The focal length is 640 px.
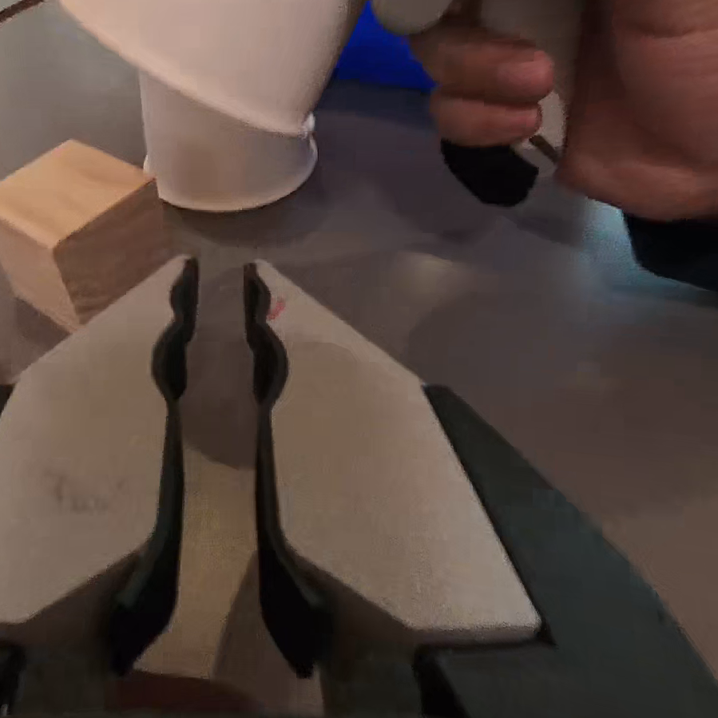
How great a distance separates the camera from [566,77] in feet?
0.70

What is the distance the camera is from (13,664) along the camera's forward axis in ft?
0.19

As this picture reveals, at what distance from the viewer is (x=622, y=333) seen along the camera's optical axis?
9.95 inches

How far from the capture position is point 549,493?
86 millimetres

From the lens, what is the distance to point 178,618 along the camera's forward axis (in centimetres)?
17.4

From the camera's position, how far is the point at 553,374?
0.782 feet

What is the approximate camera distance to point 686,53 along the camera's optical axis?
190 mm

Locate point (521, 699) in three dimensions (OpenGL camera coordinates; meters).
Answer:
(0.013, -0.030, -0.064)

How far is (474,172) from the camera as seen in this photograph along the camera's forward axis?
0.23 m

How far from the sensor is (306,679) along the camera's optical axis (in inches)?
6.61

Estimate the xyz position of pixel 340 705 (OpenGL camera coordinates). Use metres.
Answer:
(-0.002, -0.030, -0.060)
